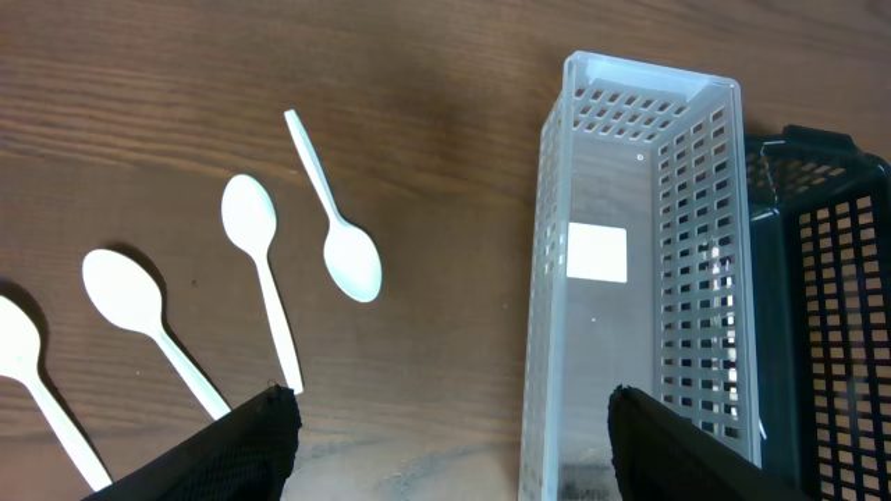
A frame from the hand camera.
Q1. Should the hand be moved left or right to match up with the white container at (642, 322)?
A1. right

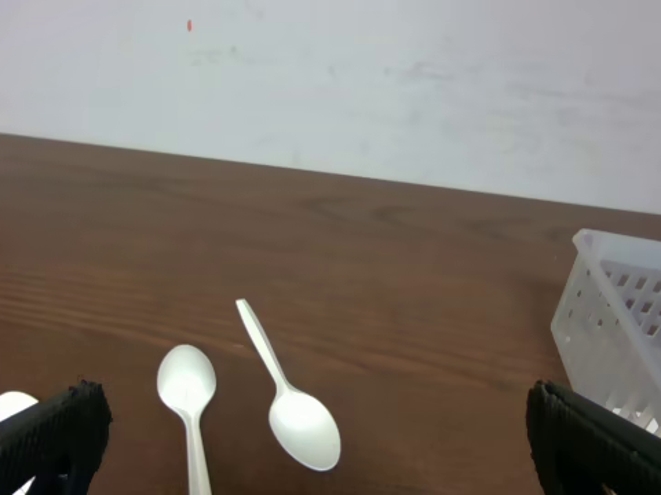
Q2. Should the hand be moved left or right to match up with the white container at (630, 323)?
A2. right

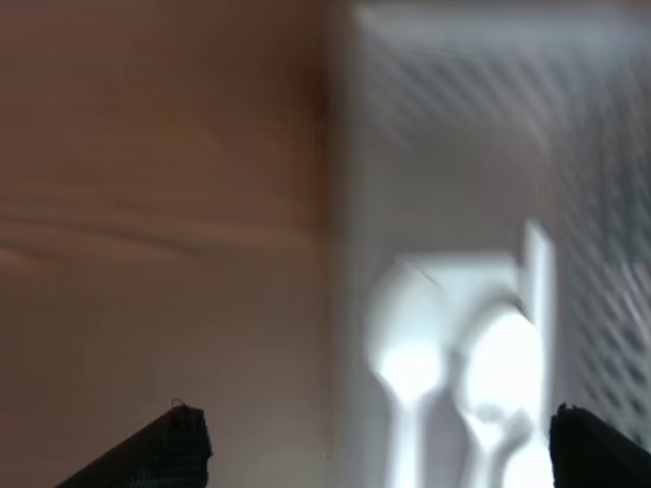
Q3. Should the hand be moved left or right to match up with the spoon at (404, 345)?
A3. right

